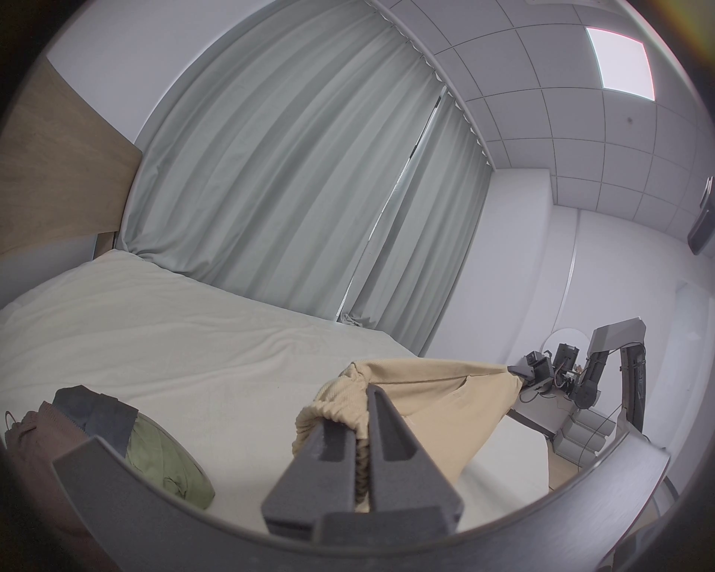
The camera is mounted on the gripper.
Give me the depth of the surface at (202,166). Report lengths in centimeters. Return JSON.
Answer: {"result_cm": 68.9}
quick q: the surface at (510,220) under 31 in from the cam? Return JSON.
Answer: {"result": false}
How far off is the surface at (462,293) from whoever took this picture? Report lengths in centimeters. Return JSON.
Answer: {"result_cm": 207.4}
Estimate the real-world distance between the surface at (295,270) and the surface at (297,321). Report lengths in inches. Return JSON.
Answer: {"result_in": 12.6}
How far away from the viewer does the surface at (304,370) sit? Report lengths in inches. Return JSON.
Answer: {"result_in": 23.6}
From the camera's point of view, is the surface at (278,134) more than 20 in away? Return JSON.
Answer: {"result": true}
